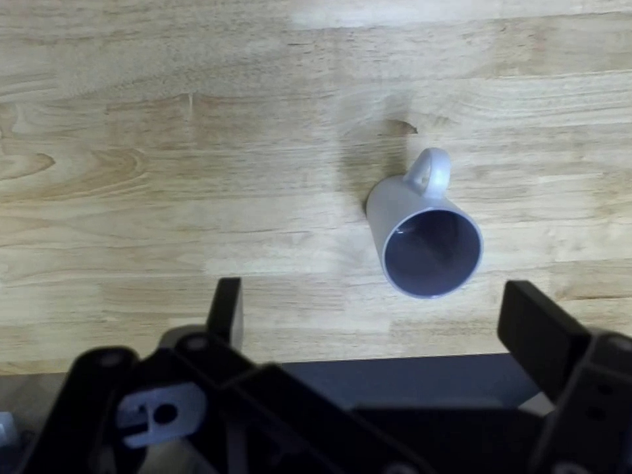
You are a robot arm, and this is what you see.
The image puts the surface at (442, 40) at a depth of 46.5 cm.
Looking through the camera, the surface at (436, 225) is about 50.5 cm away.
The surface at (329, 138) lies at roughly 49.3 cm from the camera.
